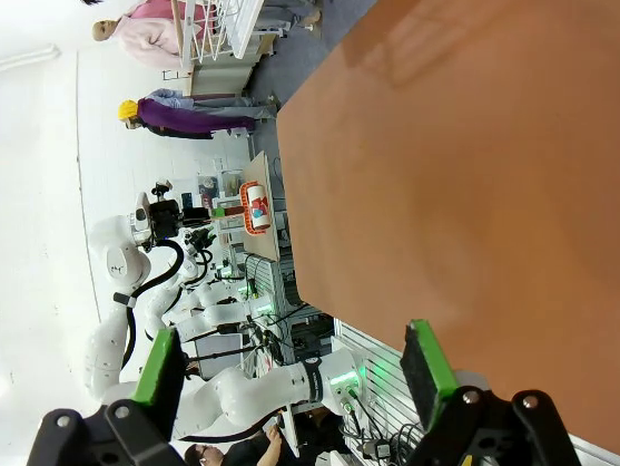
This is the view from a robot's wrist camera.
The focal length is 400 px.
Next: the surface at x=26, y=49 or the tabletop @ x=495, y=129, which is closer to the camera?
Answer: It looks like the tabletop @ x=495, y=129 is nearer.
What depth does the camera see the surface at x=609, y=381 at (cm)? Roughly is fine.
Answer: The surface at x=609, y=381 sits about 30 centimetres away.
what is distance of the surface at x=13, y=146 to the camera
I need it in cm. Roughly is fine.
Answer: Maybe 280 centimetres.
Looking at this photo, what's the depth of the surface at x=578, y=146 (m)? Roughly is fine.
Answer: The camera is 0.32 metres from the surface at x=578, y=146.
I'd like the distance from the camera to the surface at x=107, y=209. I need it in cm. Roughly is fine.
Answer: Around 305 centimetres.
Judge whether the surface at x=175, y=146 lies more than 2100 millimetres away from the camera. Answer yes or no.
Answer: Yes.
